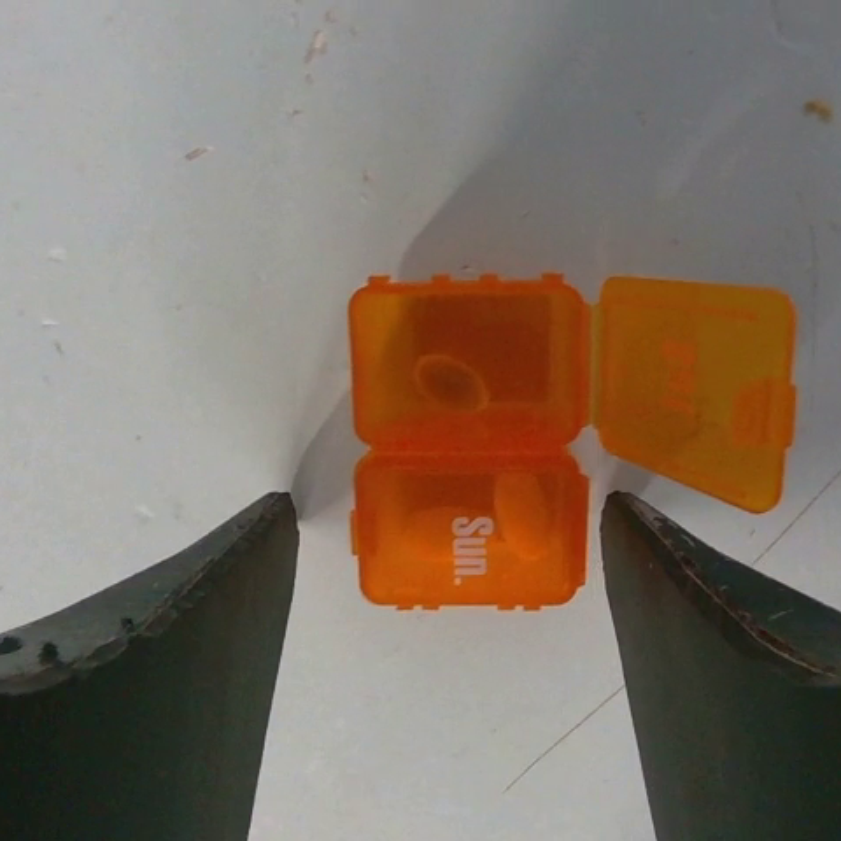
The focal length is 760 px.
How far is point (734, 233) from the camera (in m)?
0.140
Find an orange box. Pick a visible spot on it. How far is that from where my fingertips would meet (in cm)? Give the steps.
Where the fingertips would meet: at (448, 510), depth ≈ 14.9 cm
Orange box: at (479, 351), depth ≈ 12.6 cm
Ahead = object depth − fingertip depth = 12.6 − 14.9 = -2.3 cm
Right of the fingertips ≈ 0.5 cm
Down from the fingertips ≈ -2.9 cm
Straight-line distance = √(ahead² + right² + down²) = √((-2.3)² + 0.5² + (-2.9)²) = 3.7 cm
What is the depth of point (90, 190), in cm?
14.0
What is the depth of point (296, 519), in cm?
15.0
